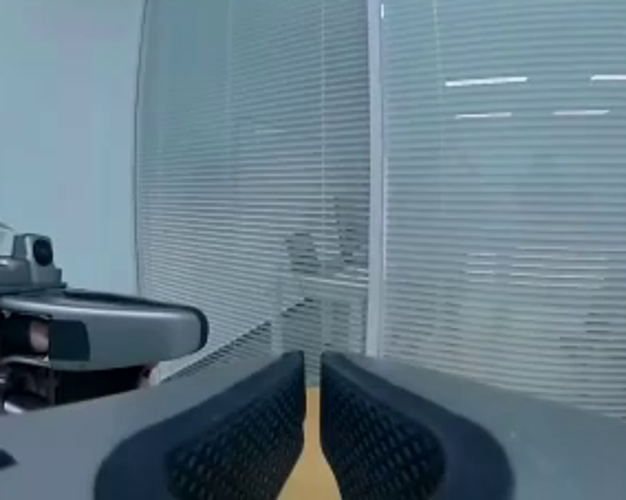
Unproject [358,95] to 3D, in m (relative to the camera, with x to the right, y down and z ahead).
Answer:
(0.136, -0.449, 0.899)

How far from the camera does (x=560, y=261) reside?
28.96 inches

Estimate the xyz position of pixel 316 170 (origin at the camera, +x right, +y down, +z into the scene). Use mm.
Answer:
(11, -241, 994)

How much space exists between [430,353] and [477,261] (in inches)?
11.55

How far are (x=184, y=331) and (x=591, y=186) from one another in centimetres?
92.5

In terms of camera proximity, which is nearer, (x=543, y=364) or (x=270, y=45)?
(x=543, y=364)

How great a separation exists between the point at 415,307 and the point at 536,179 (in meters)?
0.47

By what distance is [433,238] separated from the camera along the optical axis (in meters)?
0.88

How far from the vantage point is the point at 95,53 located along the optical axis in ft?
4.44

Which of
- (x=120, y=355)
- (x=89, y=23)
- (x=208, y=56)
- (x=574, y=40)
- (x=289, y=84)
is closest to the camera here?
(x=120, y=355)

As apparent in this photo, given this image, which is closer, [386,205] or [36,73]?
[386,205]

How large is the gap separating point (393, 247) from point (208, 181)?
0.72 metres

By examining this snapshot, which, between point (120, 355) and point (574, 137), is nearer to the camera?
point (120, 355)

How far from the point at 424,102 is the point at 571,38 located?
0.44 metres

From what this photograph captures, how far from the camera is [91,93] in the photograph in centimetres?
138.9

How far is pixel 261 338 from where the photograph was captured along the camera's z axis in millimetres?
1169

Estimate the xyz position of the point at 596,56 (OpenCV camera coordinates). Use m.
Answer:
(0.732, -0.455, 0.599)

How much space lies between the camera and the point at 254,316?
3.846 ft

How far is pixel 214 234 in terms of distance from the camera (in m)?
1.21

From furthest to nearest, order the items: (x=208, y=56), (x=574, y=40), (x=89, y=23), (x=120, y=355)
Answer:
(x=89, y=23) > (x=208, y=56) > (x=574, y=40) > (x=120, y=355)

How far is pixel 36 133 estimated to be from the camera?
1225 millimetres

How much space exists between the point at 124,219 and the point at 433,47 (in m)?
1.48

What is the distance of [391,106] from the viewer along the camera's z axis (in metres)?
0.86
